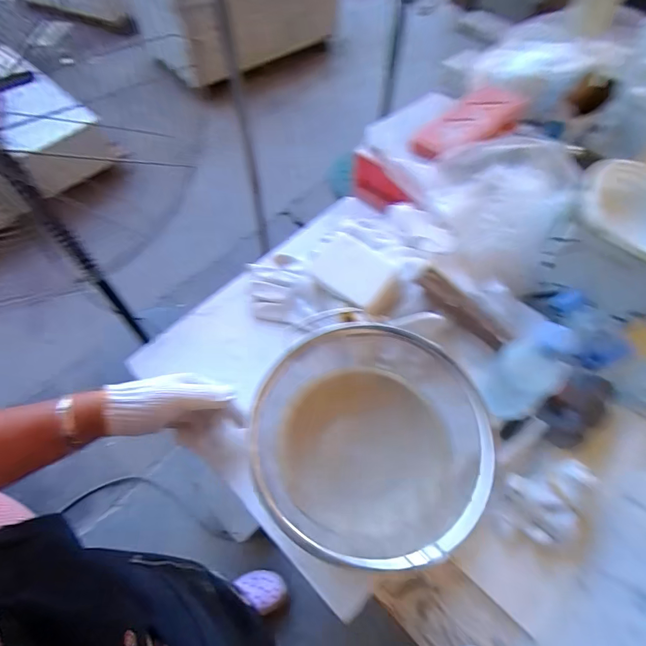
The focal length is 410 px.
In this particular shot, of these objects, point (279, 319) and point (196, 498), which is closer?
point (279, 319)

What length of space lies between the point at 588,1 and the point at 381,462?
1019 mm

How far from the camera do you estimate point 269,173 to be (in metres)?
1.972

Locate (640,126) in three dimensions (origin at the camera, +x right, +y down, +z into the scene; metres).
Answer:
(0.626, -0.387, 0.805)

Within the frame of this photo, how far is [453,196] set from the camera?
0.600m

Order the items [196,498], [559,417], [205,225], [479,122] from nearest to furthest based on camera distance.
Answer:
[559,417] → [479,122] → [196,498] → [205,225]

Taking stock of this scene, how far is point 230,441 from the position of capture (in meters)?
0.489

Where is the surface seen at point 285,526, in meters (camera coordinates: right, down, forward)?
(-0.034, 0.183, 0.367)

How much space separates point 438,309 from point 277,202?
5.059ft

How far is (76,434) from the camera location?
0.420m

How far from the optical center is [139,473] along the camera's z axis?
1.350 meters

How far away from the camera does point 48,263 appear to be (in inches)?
39.27

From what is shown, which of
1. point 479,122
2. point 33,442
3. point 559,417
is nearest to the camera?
point 33,442

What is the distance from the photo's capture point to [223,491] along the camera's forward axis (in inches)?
48.12

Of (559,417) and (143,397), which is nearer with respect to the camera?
(143,397)

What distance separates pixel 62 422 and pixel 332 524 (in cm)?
29.3

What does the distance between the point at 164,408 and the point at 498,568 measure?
41.5 cm

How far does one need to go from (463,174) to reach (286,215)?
55.75 inches

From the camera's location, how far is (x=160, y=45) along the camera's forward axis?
2.195 m

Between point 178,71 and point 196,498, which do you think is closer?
point 196,498

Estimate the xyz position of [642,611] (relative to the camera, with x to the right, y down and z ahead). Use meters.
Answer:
(0.351, 0.317, 0.449)

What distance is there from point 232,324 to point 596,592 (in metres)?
0.554

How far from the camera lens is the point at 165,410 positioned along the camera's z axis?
438 millimetres
